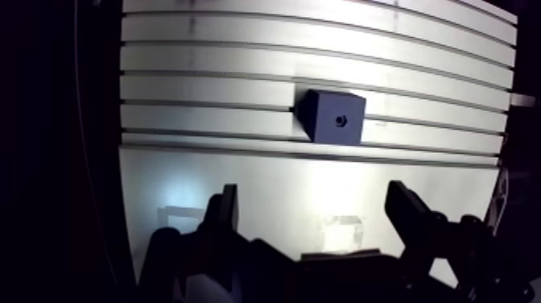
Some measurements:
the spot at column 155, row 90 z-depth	48.5 centimetres
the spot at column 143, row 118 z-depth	49.9 centimetres
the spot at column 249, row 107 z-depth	50.5 centimetres
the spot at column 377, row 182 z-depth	54.0 centimetres
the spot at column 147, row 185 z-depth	52.2 centimetres
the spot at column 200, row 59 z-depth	47.4 centimetres
